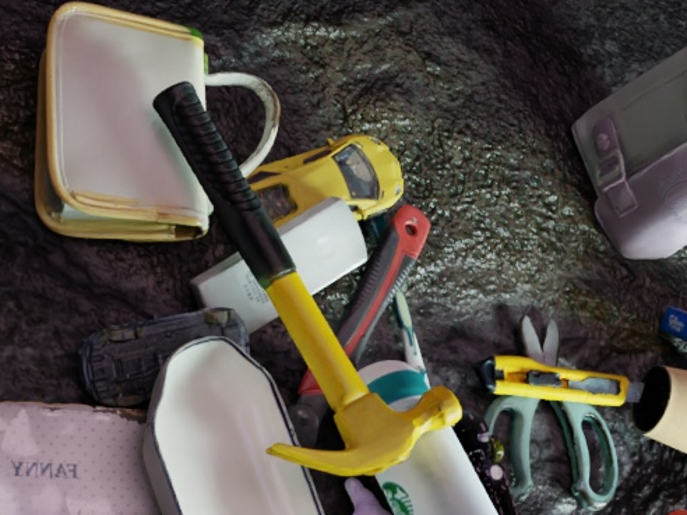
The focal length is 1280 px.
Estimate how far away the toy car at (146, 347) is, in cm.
88.8
